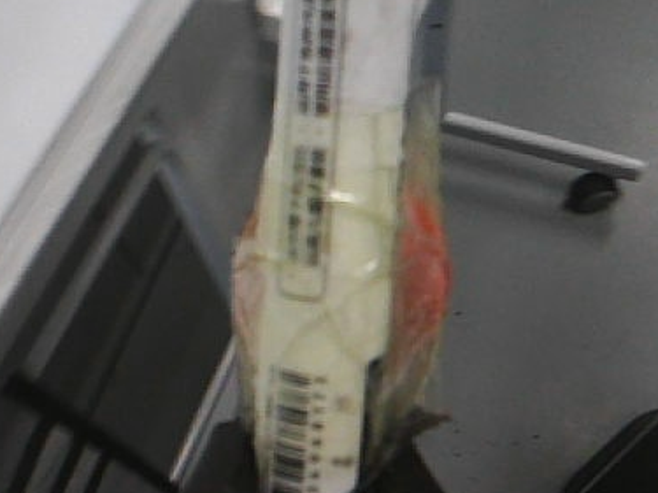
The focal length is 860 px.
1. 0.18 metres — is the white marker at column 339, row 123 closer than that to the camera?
yep
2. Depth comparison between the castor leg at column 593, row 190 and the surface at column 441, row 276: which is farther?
castor leg at column 593, row 190
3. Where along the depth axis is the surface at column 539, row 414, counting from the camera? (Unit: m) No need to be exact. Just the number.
1.10
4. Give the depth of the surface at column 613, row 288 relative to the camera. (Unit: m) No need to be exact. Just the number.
1.17
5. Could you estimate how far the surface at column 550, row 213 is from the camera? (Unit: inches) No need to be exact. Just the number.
48
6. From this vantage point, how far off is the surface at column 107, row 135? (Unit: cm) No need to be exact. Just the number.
34
